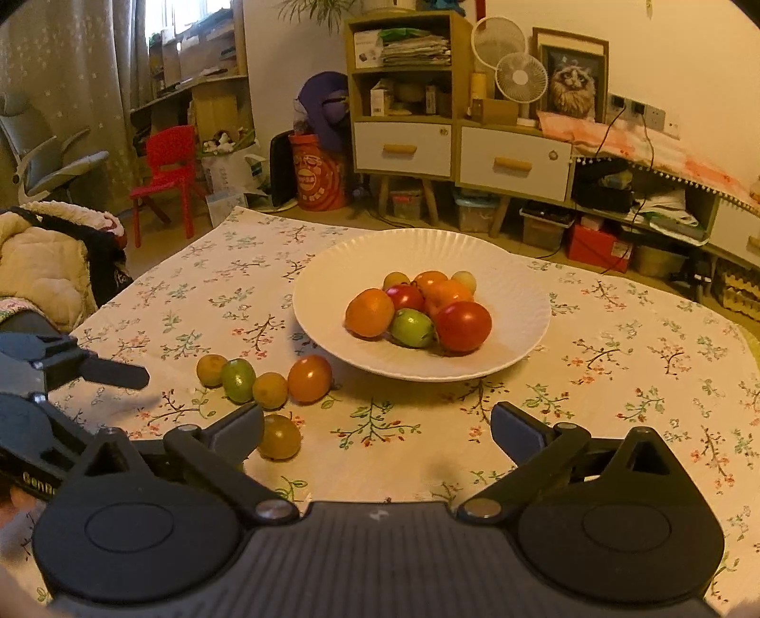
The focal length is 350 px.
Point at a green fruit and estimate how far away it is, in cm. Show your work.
Pixel: (413, 329)
Edges: (407, 346), (419, 311)
Size in pixels = √((419 - 407)² + (346 - 311)²) = 37 px
Actual size ≈ 2.7 cm
Depth = focal length · actual size / size in pixels = 350 · 2.7 / 37 = 25.5 cm
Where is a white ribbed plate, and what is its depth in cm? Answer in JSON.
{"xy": [357, 265], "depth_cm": 33.6}
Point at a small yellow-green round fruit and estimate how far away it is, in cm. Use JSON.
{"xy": [270, 387], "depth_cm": 23.4}
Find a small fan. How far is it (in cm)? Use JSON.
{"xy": [521, 76], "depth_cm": 88.1}
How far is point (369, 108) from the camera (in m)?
1.12
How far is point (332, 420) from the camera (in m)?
0.23
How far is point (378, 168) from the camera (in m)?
1.19
